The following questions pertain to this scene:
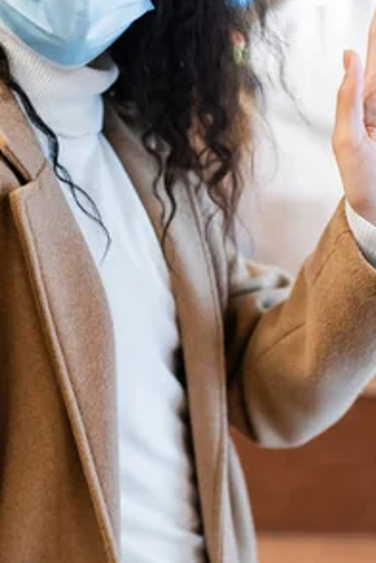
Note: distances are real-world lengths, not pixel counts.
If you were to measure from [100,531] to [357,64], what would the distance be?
0.57 m

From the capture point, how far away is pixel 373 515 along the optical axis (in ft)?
10.9

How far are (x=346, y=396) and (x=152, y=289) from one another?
28 cm

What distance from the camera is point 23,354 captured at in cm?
98

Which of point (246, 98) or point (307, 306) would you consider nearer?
point (307, 306)

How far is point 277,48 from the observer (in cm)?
138

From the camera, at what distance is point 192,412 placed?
3.80 feet

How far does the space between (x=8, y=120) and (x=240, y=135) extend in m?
0.49

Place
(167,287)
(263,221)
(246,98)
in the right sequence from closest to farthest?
(167,287), (246,98), (263,221)

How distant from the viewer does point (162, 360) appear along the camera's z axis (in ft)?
3.76

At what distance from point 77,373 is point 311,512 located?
2.48m

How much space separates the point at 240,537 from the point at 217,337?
257mm

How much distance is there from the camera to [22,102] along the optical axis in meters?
1.06

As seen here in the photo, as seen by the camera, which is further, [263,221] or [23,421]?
[263,221]

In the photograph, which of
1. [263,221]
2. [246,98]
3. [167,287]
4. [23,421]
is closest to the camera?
[23,421]

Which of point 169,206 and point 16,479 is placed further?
point 169,206

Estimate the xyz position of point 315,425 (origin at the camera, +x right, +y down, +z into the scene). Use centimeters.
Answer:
(16, 18, 127)

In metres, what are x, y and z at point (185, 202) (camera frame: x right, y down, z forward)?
(0.00, -0.10, 1.26)

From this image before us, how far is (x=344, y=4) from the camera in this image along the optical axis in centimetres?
1744

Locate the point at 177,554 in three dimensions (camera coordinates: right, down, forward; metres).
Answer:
(-0.01, 0.31, 1.14)

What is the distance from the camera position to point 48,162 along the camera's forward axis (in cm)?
103

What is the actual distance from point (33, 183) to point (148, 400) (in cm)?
29

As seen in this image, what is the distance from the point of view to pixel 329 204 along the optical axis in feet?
23.4
